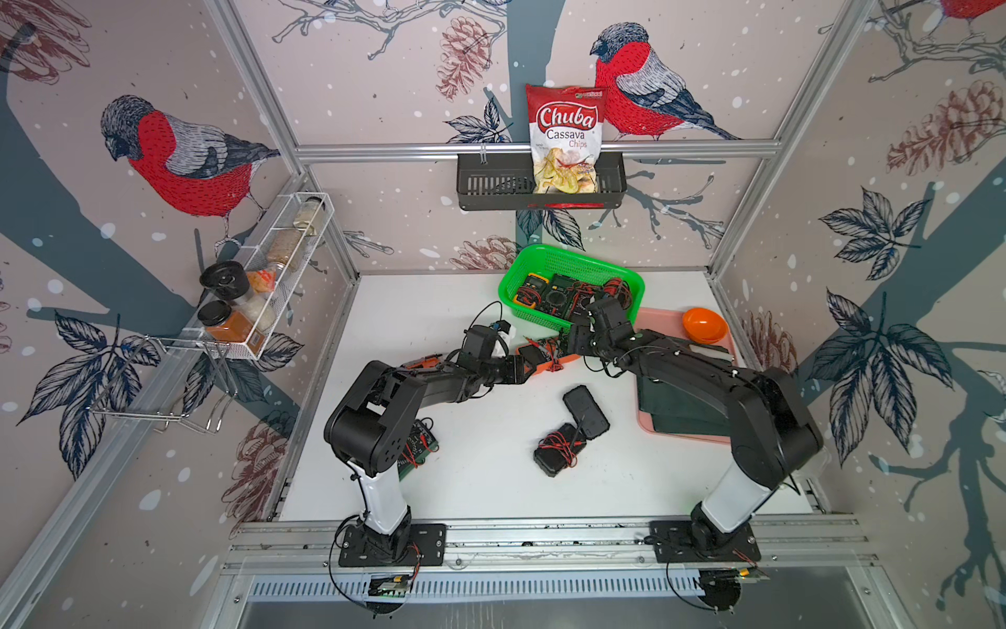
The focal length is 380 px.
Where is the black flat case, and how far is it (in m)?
(587, 413), 0.887 m
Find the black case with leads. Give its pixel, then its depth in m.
(558, 449), 0.820 m
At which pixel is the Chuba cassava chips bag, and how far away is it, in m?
(567, 156), 0.851 m
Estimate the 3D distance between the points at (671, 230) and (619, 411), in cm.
60.7
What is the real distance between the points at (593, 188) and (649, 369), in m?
0.458
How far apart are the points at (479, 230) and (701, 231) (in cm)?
70.1
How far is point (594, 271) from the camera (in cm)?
113.8
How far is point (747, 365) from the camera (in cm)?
103.3
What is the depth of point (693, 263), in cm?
126.8
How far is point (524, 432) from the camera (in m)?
0.893
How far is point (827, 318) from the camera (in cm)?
82.5
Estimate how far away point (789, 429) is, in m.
0.490
